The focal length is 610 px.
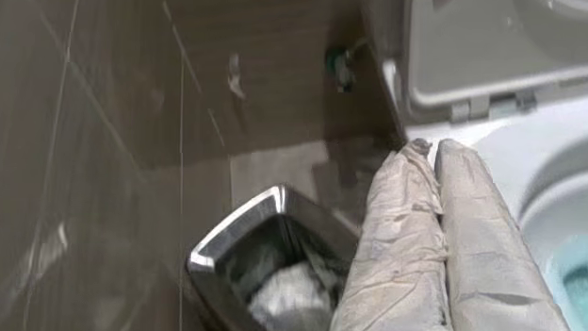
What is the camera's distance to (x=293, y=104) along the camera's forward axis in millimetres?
1138

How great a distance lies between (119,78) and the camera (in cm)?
69.4

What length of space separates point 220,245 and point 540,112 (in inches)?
16.37

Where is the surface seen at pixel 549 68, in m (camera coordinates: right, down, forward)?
(0.272, -0.104, 0.626)

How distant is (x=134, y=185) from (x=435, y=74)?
33.8 cm

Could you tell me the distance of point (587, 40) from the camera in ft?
1.99

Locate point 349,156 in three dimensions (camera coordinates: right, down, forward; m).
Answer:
(0.112, -0.018, 1.209)

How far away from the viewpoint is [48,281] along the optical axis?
0.46 metres

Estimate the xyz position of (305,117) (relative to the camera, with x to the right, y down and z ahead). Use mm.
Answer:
(26, -89, 1166)

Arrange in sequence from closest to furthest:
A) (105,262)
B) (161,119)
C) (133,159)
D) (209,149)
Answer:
1. (105,262)
2. (133,159)
3. (161,119)
4. (209,149)

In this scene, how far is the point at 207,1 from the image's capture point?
3.149 ft

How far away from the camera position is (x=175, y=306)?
747 mm

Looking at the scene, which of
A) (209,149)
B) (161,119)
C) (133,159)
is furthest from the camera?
(209,149)

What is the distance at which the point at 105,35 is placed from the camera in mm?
673

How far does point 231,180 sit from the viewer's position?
1219 mm

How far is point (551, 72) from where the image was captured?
63.0cm

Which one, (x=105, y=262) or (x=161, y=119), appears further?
(x=161, y=119)

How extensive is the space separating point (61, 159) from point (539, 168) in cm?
45.4

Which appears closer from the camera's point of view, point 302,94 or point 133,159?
point 133,159

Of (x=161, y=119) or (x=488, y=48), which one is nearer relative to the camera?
(x=488, y=48)

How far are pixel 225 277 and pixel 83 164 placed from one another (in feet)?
0.94

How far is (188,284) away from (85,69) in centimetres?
32.6

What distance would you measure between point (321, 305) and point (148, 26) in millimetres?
434
